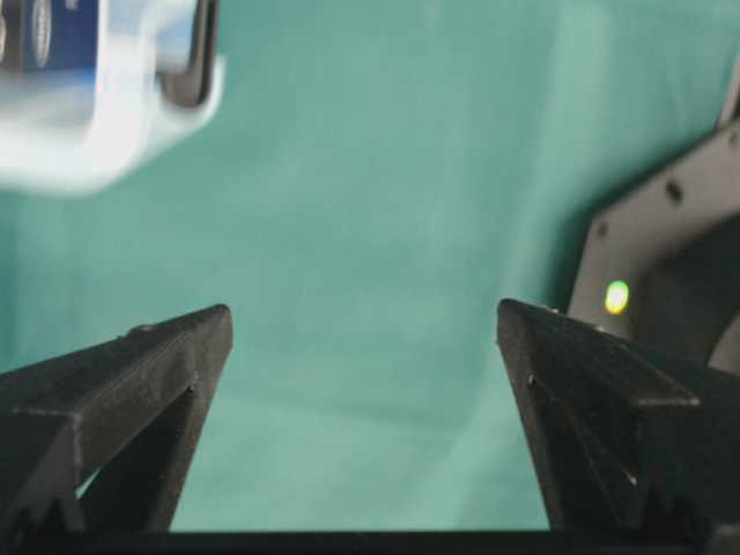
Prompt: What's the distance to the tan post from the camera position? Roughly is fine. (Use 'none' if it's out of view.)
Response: none

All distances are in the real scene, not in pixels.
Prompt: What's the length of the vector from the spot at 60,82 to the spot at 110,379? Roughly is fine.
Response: around 0.23 metres

